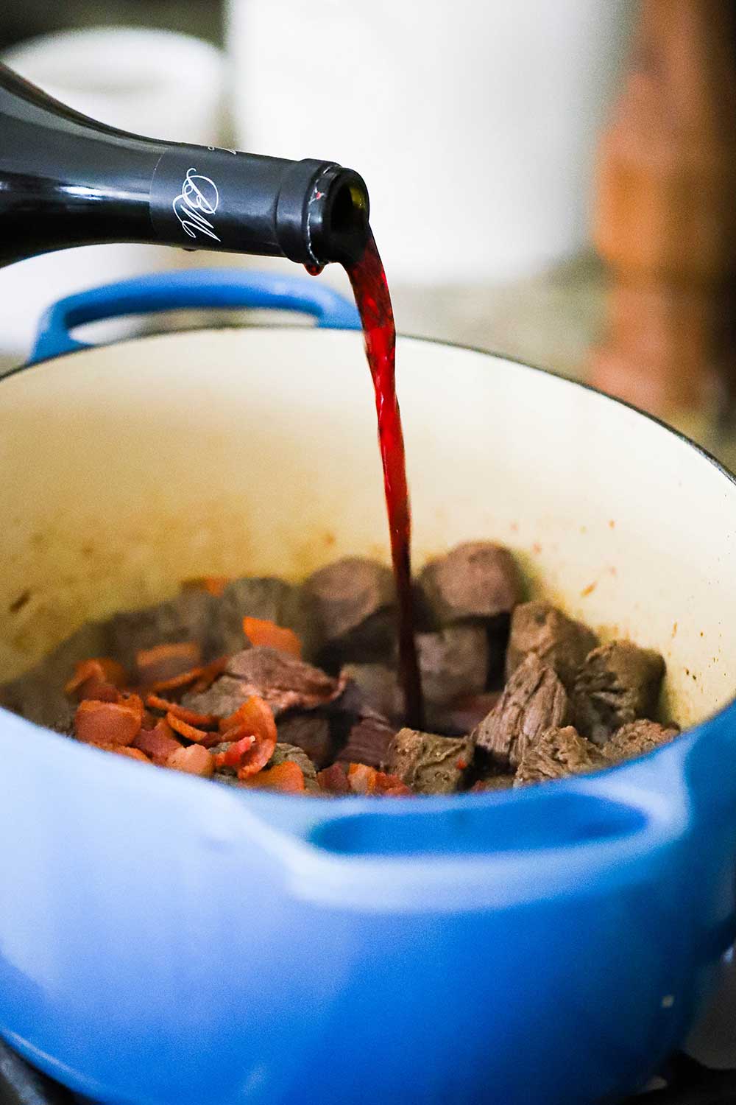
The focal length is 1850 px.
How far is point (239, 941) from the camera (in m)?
0.459
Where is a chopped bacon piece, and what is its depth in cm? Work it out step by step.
Pixel: (255, 727)
Edge pixels: (251, 695), (255, 773)
Size in pixels = √((255 - 251)² + (773 - 695)²) = 78 px
Actual size ≈ 2.6 cm
Distance = focal length × actual size / size in pixels = 1850 × 2.6 / 78 = 61.7 cm
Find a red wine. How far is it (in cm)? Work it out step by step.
Pixel: (389, 455)
Edge pixels: (372, 234), (416, 725)
Size in pixels = √((416 - 372)² + (725 - 234)²) = 493 px
Actual size ≈ 16.0 cm
Distance = focal length × actual size / size in pixels = 1850 × 16.0 / 493 = 60.0 cm
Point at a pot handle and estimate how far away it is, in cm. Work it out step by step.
Pixel: (188, 295)
Edge pixels: (42, 315), (340, 295)
Size in pixels = √((340 - 42)² + (315 - 295)²) = 299 px
Actual size ≈ 10.9 cm
Distance = focal length × actual size / size in pixels = 1850 × 10.9 / 299 = 67.4 cm
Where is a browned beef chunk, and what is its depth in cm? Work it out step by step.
Pixel: (266, 684)
Edge pixels: (185, 695), (344, 681)
Size in pixels = √((344 - 185)² + (695 - 681)²) = 160 px
Actual size ≈ 5.6 cm
Distance = focal length × actual size / size in pixels = 1850 × 5.6 / 160 = 64.8 cm
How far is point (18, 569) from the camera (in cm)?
67.2
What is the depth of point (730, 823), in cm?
46.9
